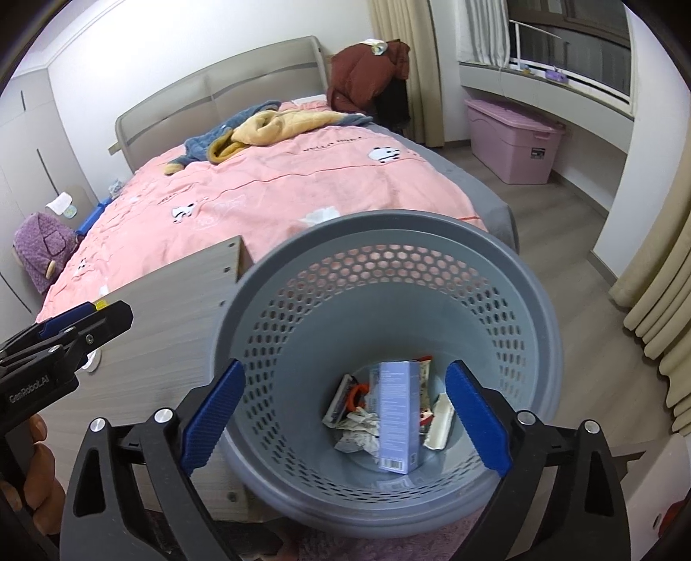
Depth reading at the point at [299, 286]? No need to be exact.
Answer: Approximately 0.27 metres
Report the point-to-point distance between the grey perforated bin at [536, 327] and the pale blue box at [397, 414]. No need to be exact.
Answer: Approximately 0.21 metres
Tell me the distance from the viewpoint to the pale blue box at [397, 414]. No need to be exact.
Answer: Approximately 0.30 metres
